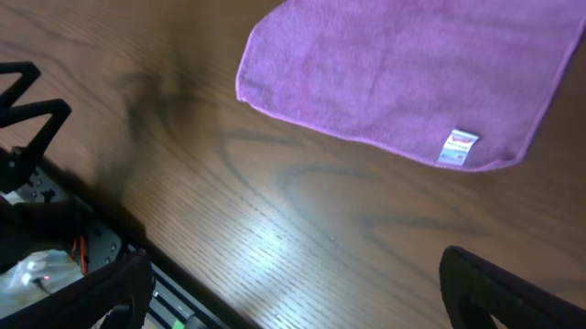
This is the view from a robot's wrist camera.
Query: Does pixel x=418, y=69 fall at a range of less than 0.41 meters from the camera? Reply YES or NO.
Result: YES
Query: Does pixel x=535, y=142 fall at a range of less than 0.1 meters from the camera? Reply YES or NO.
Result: NO
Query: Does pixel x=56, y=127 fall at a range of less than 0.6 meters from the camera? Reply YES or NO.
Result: YES
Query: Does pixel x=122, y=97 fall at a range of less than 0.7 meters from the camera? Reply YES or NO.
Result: YES
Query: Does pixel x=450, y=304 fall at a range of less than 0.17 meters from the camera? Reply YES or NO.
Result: YES
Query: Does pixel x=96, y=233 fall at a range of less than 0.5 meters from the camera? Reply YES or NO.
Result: YES
